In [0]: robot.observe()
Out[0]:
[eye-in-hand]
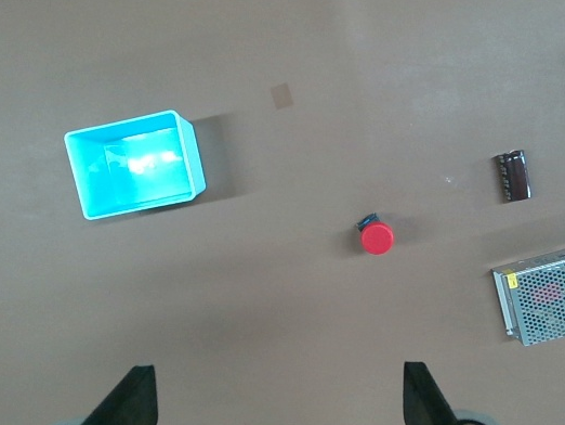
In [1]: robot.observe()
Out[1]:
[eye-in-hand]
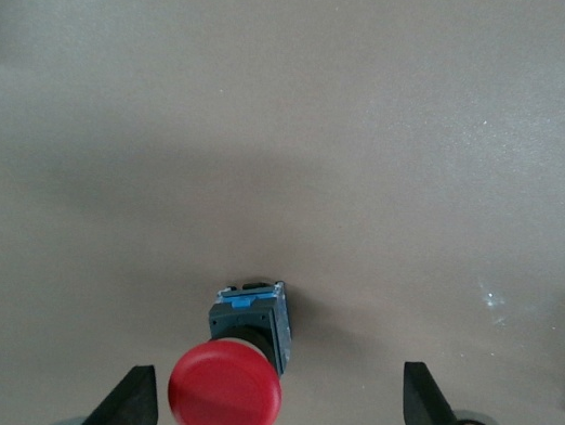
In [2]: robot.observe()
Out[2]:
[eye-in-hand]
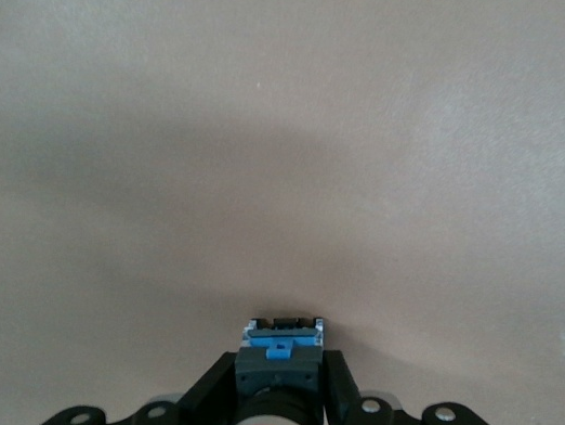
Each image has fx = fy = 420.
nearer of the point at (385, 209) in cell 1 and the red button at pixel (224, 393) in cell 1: the red button at pixel (224, 393) in cell 1
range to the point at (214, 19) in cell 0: 55.2 cm
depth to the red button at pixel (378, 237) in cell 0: 48.7 cm
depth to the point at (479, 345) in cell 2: 16.9 cm
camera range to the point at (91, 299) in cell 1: 22.1 cm
